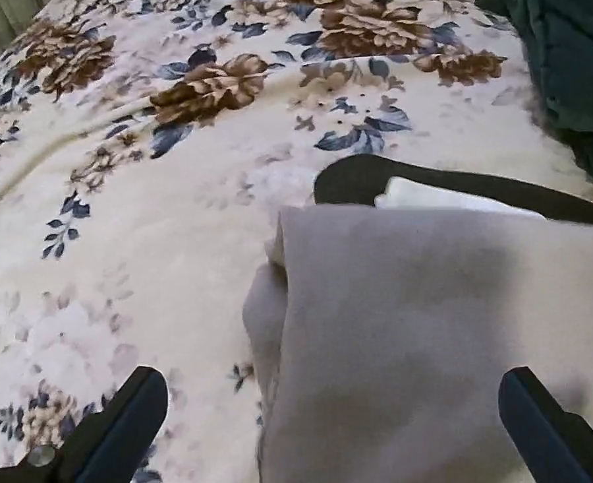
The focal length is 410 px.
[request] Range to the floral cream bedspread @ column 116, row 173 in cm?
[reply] 40.4 cm
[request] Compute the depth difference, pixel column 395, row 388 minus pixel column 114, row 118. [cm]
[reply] -30.9 cm
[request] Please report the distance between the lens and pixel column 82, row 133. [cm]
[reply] 44.0 cm
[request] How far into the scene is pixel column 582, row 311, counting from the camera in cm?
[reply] 13.8 cm
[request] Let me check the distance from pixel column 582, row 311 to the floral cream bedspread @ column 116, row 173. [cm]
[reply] 42.5 cm
